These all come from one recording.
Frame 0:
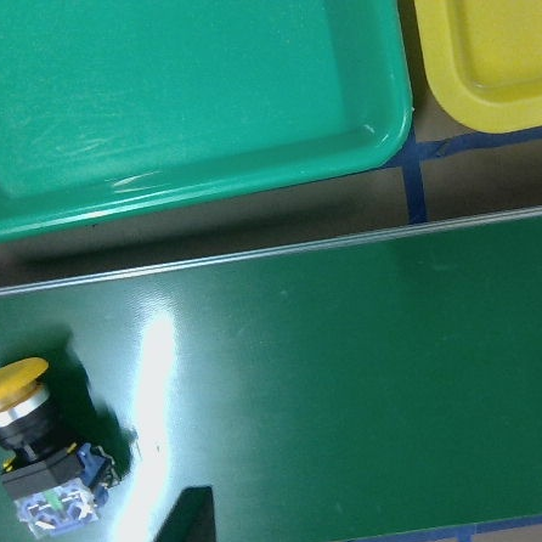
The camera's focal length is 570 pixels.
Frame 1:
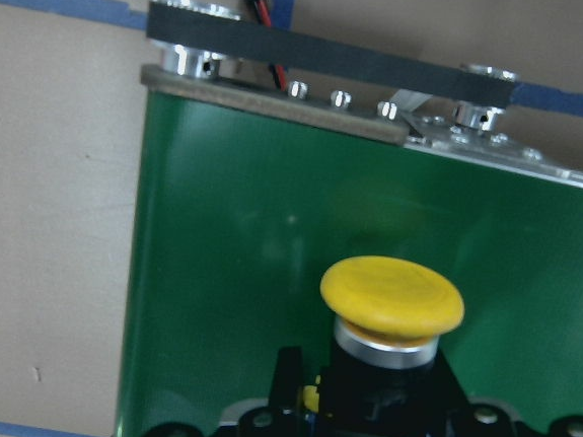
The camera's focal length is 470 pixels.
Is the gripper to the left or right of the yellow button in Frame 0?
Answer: right
